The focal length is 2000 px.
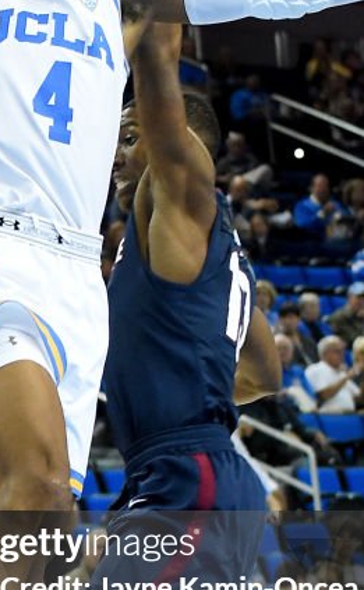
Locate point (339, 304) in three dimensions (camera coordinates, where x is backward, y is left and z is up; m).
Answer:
(-19.47, -1.53, -0.10)

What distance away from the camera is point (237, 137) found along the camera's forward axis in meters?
22.4

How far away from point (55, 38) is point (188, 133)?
0.60 m

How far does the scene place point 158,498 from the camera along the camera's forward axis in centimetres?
567

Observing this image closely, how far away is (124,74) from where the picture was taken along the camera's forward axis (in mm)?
5535

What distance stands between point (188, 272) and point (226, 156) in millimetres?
16396

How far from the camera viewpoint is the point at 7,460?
483 centimetres

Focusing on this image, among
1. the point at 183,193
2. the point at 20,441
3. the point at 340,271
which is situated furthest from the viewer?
the point at 340,271

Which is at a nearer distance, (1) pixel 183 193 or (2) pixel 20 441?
(2) pixel 20 441

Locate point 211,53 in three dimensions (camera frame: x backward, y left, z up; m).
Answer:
(-25.59, -0.37, 3.07)

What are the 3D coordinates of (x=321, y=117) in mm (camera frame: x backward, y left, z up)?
(-24218, -1676, 2131)

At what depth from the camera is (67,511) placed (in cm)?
494

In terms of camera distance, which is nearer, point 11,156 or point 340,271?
point 11,156

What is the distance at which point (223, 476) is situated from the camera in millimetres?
5719

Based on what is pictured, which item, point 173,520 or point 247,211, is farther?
point 247,211

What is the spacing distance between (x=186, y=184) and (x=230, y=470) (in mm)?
832

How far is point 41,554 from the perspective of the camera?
4923 millimetres

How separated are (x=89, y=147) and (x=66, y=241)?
0.27 meters

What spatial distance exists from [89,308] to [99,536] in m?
0.83

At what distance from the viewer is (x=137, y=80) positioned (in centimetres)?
573

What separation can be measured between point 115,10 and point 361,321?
1284 cm

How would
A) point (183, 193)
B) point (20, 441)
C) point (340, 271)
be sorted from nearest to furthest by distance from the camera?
point (20, 441), point (183, 193), point (340, 271)

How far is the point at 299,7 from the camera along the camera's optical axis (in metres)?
5.52
